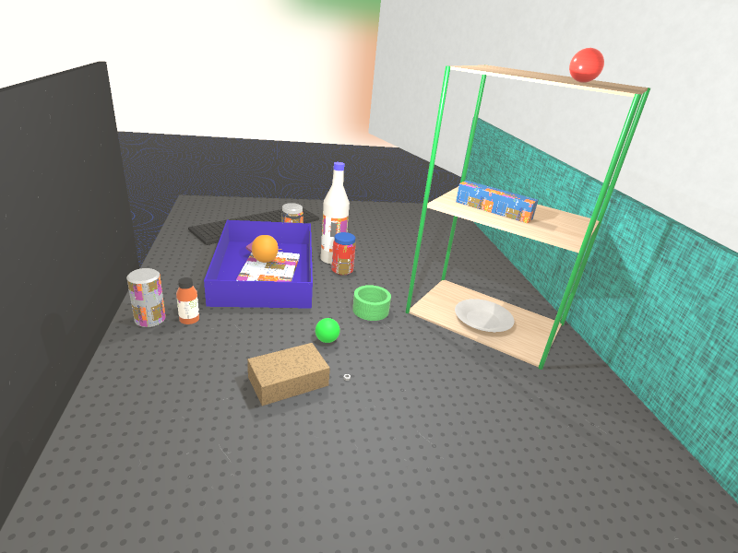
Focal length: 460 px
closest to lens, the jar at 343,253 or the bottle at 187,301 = the bottle
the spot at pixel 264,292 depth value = 114.4 centimetres
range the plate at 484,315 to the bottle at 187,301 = 74.0 centimetres
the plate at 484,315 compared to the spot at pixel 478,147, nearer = the plate at 484,315
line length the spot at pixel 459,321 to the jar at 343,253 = 37.7 centimetres
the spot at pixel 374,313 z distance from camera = 115.2 centimetres
